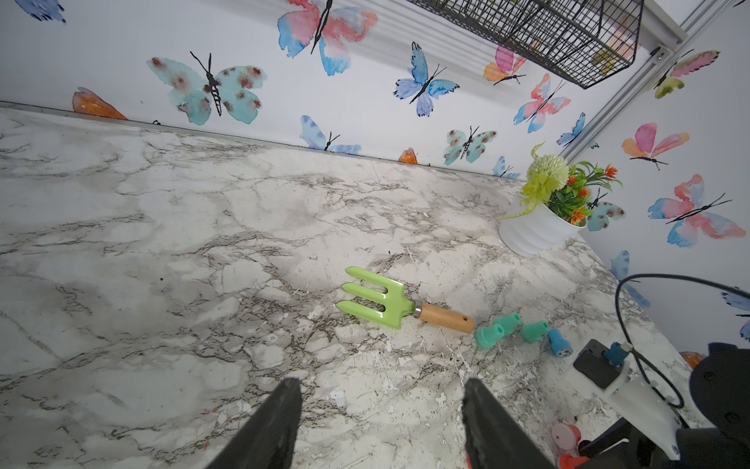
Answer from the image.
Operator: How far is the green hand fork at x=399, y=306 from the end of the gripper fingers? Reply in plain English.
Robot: Distance from the fingertips to the green hand fork at x=399, y=306: 269 millimeters.
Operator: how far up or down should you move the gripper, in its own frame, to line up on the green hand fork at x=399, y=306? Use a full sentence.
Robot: You'd move 152 millimeters down.
